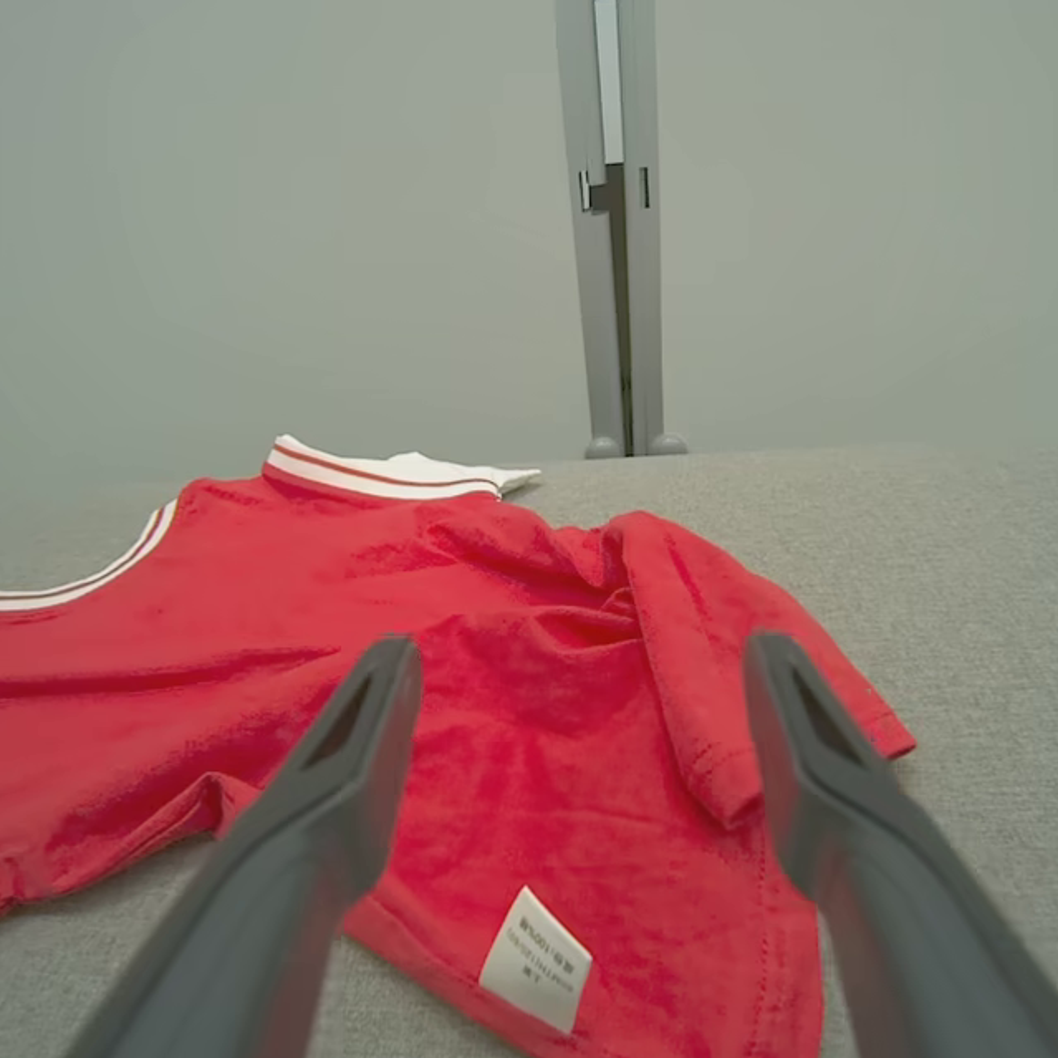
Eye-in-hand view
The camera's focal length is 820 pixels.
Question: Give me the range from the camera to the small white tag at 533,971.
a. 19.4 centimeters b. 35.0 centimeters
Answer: a. 19.4 centimeters

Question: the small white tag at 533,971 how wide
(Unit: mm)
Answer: 24 millimeters.

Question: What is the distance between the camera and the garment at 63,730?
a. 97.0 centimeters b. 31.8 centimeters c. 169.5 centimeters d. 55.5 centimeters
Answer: b. 31.8 centimeters

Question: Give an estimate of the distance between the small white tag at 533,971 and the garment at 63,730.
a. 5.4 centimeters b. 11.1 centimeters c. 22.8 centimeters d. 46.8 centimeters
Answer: c. 22.8 centimeters

